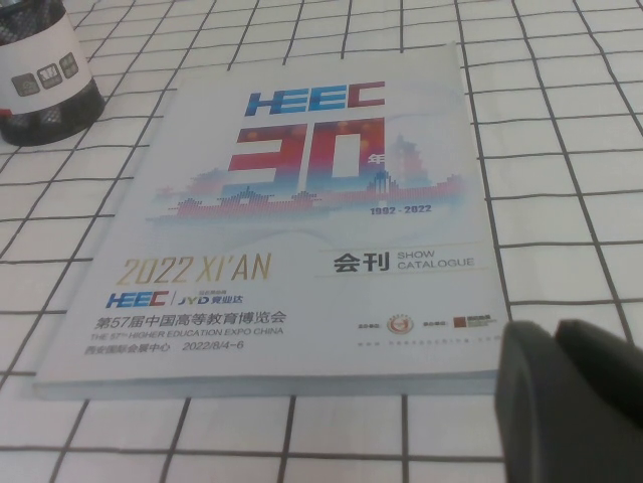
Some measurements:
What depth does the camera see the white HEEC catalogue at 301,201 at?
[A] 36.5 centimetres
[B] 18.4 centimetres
A
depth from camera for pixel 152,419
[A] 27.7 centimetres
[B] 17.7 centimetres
A
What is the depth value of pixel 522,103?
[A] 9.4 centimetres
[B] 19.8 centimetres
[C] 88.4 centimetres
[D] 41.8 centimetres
D
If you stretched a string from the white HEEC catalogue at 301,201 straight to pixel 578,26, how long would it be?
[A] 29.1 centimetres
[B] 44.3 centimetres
A
